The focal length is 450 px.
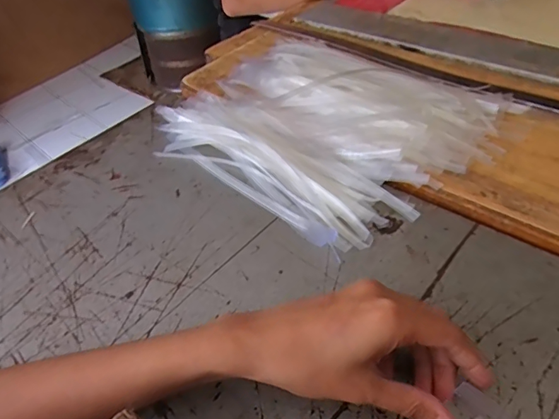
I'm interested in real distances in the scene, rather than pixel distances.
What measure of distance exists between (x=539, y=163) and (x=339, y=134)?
0.175 metres

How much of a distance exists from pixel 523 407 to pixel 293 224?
0.202 meters

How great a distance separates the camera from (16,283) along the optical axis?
35.9cm

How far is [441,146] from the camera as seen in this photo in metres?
0.403

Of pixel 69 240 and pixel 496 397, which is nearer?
pixel 496 397

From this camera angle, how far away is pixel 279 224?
0.381 m

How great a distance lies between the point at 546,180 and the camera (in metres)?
0.373

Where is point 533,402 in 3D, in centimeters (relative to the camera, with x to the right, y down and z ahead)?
(14.4, 10.9, 25.6)

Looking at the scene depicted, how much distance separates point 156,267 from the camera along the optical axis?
36.0cm

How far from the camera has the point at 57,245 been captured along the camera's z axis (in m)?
0.389

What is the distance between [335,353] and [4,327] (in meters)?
0.253

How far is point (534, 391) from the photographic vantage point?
261 mm

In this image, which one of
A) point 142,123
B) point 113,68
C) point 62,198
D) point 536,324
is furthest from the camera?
point 113,68

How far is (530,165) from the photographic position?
38.7 cm

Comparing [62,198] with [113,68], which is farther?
[113,68]

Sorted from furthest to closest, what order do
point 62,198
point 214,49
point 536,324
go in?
point 214,49
point 62,198
point 536,324

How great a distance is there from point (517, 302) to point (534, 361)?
0.043m

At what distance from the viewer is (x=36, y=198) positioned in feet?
1.433

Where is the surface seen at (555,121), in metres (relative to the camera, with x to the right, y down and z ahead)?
(0.262, -0.084, 0.428)

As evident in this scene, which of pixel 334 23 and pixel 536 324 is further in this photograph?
pixel 334 23

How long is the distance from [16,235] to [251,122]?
242 mm

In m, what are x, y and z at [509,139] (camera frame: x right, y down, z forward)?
(0.211, -0.064, 0.415)

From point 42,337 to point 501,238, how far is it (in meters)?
0.347
